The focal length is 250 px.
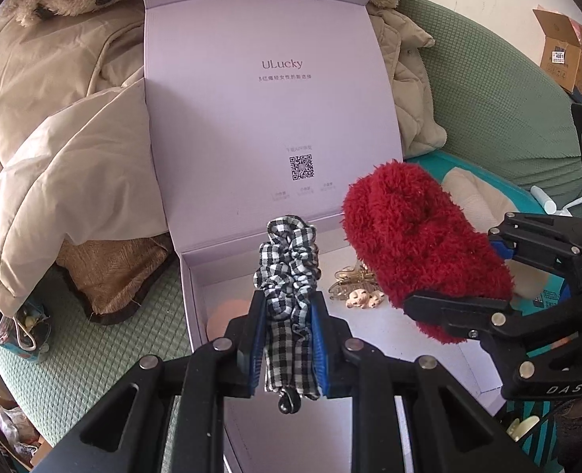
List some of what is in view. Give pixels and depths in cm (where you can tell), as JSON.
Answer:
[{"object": "open lilac box", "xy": [195, 292], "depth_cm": 18.9}, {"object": "black-and-white checked scrunchie", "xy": [288, 269], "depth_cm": 11.9}, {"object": "beige padded jacket", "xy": [52, 152]}]

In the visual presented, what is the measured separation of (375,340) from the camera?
19.6 centimetres

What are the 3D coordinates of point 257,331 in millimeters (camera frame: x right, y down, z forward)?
(-13, 37, 90)

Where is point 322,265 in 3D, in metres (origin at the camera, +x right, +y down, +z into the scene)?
(0.032, 0.029, 0.245)

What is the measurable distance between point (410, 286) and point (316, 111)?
15.4 cm

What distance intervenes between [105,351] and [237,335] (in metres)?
0.19

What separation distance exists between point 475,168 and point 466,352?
0.43 meters

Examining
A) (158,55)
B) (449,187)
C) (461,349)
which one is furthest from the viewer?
(449,187)

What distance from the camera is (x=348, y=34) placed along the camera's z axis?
17.3 centimetres

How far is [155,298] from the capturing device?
0.21 metres

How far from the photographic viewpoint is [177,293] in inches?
8.57

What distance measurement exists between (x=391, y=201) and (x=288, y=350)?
8.2 centimetres

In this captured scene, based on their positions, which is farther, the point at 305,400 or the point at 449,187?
the point at 449,187

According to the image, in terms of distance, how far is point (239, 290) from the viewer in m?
0.22

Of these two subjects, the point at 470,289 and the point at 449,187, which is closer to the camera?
the point at 470,289

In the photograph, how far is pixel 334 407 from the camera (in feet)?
0.52

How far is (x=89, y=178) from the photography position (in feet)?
0.33

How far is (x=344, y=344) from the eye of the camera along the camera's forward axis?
0.08 metres
